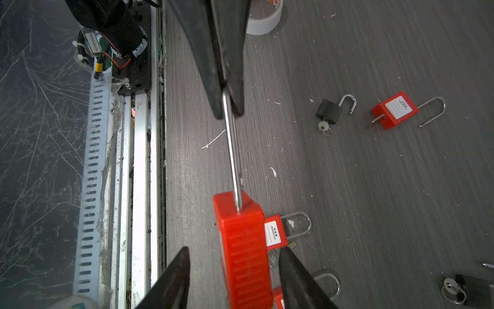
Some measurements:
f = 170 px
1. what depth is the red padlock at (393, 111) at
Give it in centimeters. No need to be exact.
Relative to the camera, the red padlock at (393, 111) sits at a depth of 26 cm.
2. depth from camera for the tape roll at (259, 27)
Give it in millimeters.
The camera sees the tape roll at (259, 27) at a depth of 323 mm.
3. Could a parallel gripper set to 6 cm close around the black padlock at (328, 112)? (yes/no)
Yes.
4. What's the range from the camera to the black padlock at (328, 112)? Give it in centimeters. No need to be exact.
In camera coordinates, the black padlock at (328, 112) has a depth of 28 cm.
